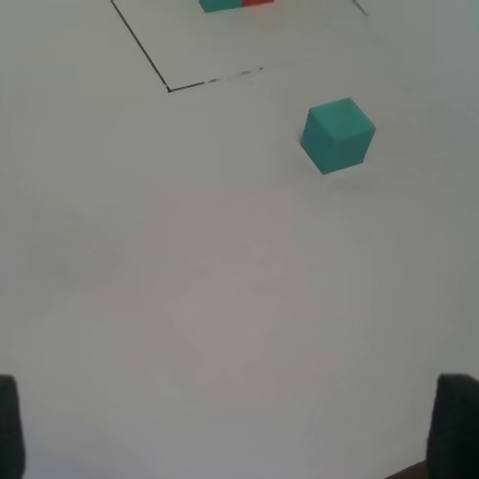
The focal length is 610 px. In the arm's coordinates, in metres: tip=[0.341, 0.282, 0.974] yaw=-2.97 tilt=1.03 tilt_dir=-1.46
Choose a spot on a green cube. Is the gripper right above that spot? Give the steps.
Green cube: pixel (338, 136)
Where the gripper would land: below the picture
Offset right in the picture ≈ 0.116 m
Offset up in the picture ≈ 0.301 m
Picture right, in the arm's axes = (cos(yaw), sin(yaw)) = (cos(-2.97), sin(-2.97)) = (-0.985, -0.171)
Picture up, in the arm's axes = (-sin(yaw), cos(yaw)) = (0.171, -0.985)
Move = offset right × picture right + offset up × picture up = 0.116 × (-0.985, -0.171) + 0.301 × (0.171, -0.985) = (-0.063, -0.316) m
Target = tip + move = (0.341, 0.282) + (-0.063, -0.316) = (0.278, -0.034) m
Length of the move = √((-0.063)² + (-0.316)²) = 0.322 m
Lined up (within 0.02 m)? 0.322 ≥ 0.02, so no
